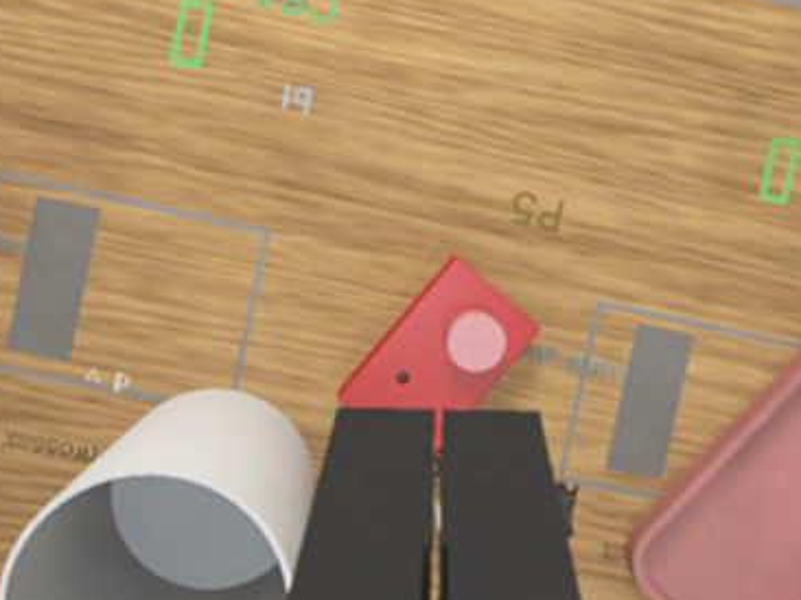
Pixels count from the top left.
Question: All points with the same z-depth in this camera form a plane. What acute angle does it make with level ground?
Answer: 6°

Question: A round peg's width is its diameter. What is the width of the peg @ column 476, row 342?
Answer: 0.7 inches

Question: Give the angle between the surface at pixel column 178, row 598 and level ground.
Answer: 89°

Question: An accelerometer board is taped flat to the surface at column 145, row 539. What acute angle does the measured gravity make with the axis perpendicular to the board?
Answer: 0°

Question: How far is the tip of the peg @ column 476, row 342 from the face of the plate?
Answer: 0.4 inches

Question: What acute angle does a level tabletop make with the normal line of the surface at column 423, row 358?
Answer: 90°

